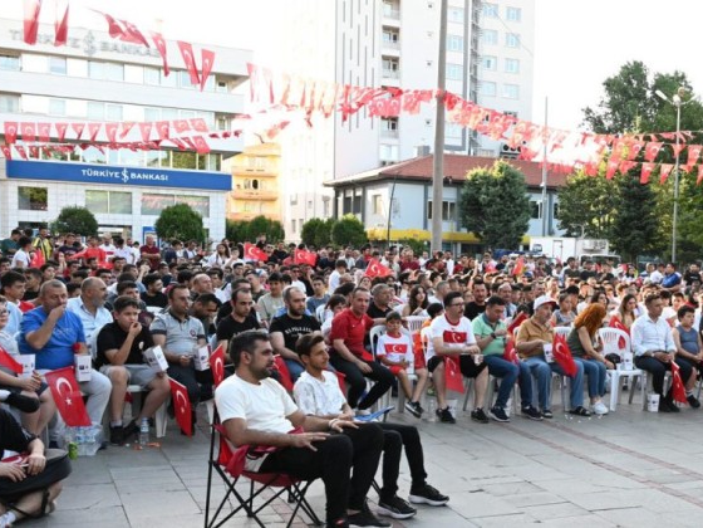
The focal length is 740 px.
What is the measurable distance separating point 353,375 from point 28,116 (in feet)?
119

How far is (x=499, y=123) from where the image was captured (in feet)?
45.8

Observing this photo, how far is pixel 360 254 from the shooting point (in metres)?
20.0

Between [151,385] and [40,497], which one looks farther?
[151,385]

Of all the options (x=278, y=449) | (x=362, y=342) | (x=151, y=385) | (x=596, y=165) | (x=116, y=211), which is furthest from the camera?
(x=116, y=211)

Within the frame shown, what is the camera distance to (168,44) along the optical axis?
125ft

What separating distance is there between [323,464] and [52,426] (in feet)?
9.76

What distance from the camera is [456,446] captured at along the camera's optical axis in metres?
6.82

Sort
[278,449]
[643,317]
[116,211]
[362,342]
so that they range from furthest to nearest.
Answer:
1. [116,211]
2. [643,317]
3. [362,342]
4. [278,449]

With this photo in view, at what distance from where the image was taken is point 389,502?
192 inches

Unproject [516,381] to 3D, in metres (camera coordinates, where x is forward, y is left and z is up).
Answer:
(8.22, -1.83, -1.30)

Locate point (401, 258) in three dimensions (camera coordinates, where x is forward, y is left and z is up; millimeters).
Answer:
(19734, -1323, 152)

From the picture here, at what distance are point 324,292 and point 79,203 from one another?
3251cm

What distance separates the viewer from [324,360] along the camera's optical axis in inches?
202

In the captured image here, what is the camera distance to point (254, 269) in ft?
43.5

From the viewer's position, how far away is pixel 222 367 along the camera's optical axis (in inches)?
274

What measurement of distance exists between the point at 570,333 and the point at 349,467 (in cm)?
532

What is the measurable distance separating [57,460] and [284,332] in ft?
10.7

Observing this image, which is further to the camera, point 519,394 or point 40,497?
point 519,394

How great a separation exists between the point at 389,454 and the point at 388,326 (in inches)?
122

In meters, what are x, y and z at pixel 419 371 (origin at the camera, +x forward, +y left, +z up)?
(7.95, -0.74, -1.15)

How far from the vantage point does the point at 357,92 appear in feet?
43.8

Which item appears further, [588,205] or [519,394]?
[588,205]
